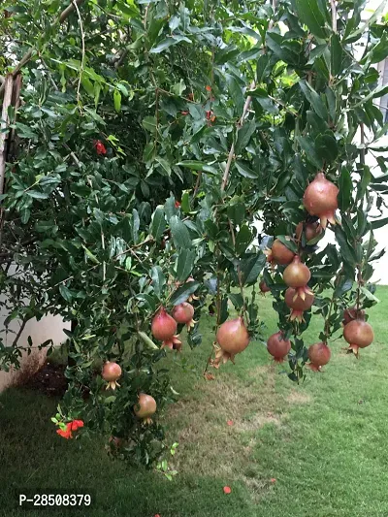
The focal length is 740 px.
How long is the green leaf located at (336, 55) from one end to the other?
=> Roughly 7 cm
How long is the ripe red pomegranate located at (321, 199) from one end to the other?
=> Roughly 9 cm
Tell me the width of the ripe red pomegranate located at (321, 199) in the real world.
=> Roughly 5 cm
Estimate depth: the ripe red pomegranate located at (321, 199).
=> Roughly 121 cm
